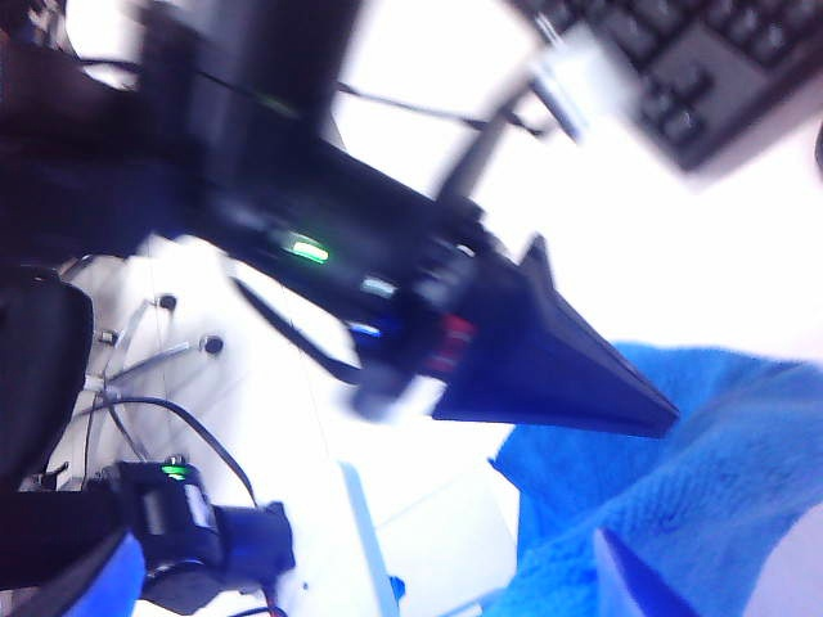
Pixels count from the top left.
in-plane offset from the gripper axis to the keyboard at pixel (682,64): 15.5 cm right, 2.3 cm up
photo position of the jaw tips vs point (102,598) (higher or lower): higher
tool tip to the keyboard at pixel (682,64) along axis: 30.5 cm
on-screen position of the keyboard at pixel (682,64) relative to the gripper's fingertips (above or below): above
